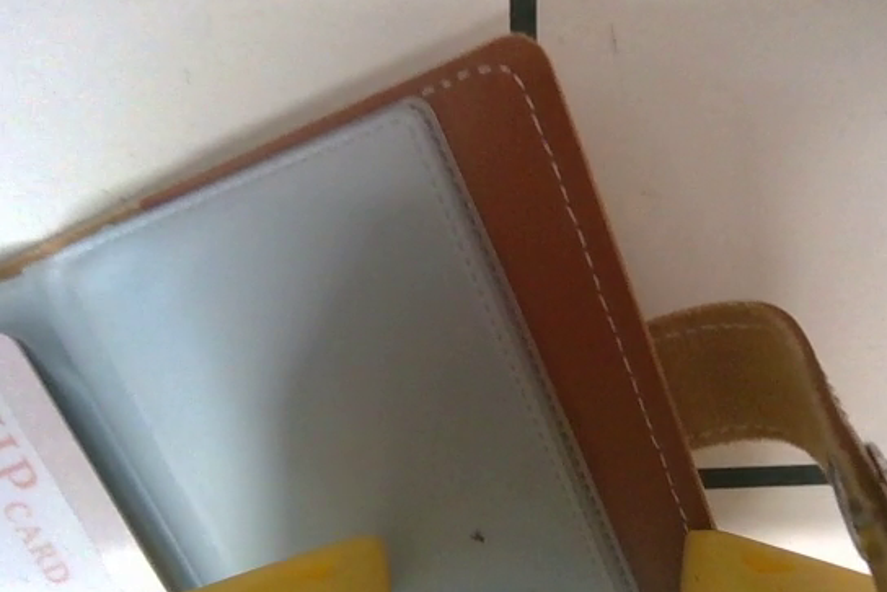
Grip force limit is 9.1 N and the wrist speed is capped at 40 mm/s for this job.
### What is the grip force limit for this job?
9.1 N

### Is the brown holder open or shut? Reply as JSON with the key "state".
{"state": "open"}

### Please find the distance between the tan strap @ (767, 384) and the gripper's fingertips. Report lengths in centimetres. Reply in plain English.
Measured from the fingertips, the tan strap @ (767, 384) is 4.6 cm away.

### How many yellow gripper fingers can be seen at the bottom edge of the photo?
Two yellow gripper fingers can be seen.

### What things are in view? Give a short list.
Brown card holder, clear plastic sleeves, printed card, tan strap, yellow gripper fingers, tiled surface

